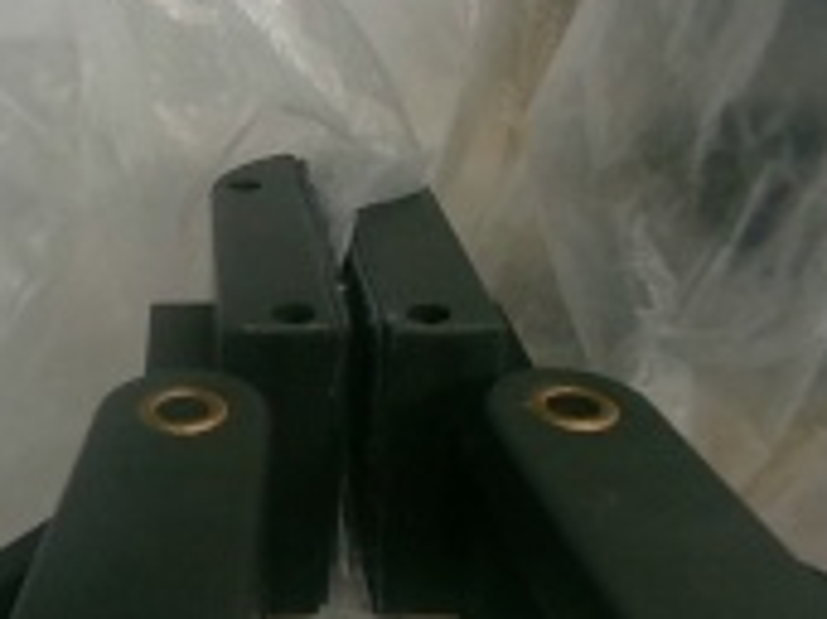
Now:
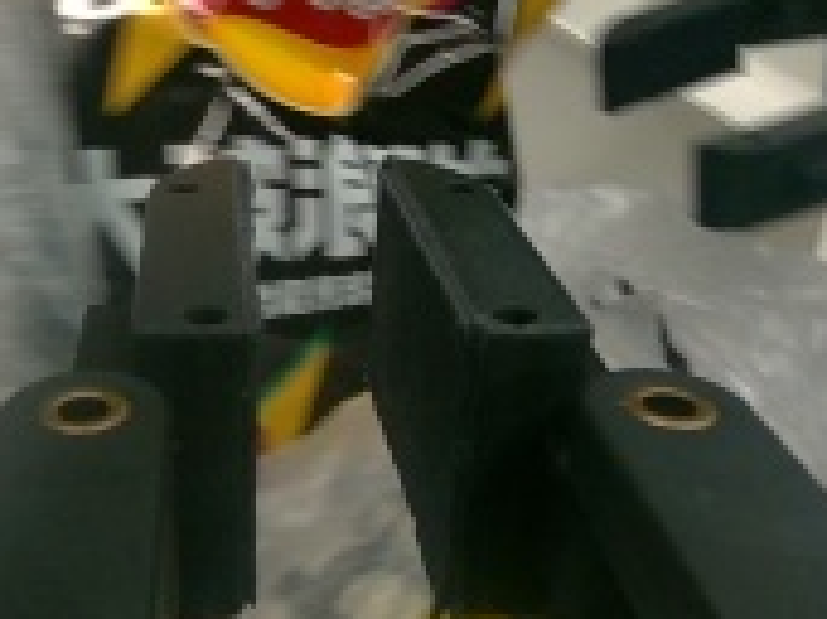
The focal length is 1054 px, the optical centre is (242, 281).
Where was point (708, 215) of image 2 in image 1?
moved
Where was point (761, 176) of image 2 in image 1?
moved
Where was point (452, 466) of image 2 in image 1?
on the gripper
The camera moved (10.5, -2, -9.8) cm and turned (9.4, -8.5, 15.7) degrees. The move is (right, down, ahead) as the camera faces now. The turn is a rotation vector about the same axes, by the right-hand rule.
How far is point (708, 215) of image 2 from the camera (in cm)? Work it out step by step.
In image 1: it moved, so can't triangulate
Depth ≈ 22.9 cm
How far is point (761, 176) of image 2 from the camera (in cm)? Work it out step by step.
In image 1: it moved, so can't triangulate
Depth ≈ 22.2 cm
